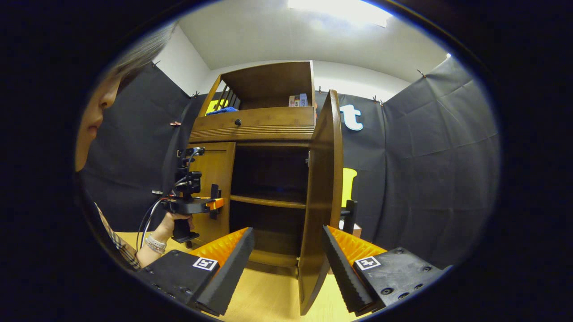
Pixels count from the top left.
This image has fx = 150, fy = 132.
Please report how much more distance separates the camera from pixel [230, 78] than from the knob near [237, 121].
~26.5 cm
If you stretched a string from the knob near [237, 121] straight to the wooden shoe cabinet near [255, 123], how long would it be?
~7.0 cm
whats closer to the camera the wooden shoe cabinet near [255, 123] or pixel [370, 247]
Pixel [370, 247]
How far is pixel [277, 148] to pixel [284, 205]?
~23.5 cm
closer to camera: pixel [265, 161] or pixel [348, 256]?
Pixel [348, 256]
